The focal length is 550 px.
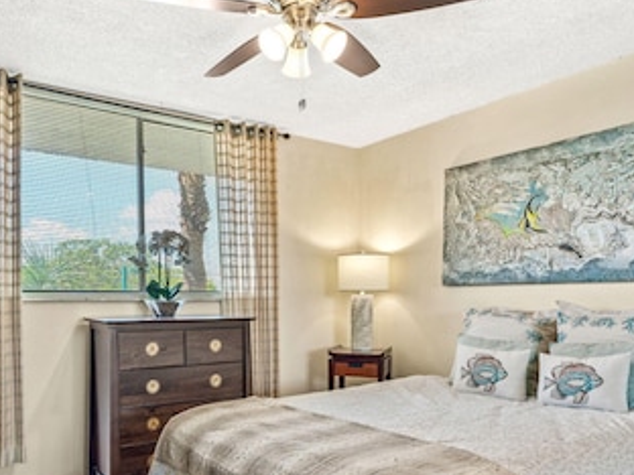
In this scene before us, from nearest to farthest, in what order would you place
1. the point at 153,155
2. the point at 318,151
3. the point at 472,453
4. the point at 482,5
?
the point at 472,453
the point at 482,5
the point at 153,155
the point at 318,151

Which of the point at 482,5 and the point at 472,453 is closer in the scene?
the point at 472,453

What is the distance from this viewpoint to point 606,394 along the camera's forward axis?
247 centimetres

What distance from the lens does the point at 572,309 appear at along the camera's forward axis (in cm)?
300

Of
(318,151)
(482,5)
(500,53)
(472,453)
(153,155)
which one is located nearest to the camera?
(472,453)

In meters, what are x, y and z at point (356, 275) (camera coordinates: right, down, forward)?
(0.29, 0.30, 4.24)

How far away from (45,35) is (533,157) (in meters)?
2.80

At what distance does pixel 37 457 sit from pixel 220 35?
2.59m

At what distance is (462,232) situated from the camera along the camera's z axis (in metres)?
3.89

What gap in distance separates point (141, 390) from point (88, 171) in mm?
1464

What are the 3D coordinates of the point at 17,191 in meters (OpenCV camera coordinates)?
(-1.73, -0.25, 3.10)

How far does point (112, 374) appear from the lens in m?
2.90

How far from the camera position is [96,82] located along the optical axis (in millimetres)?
3302

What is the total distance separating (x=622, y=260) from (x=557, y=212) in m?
0.46

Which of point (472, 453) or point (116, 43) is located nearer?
point (472, 453)

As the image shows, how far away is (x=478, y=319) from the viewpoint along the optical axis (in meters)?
3.27

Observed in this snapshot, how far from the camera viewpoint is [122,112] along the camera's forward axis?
12.0ft

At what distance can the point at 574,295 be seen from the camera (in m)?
3.27

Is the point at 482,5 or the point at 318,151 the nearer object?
the point at 482,5

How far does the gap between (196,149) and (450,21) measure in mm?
1993

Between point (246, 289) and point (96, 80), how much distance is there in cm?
168

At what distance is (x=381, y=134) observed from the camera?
4.49 meters

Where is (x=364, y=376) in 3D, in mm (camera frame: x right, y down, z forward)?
(343, 1049, 4060)
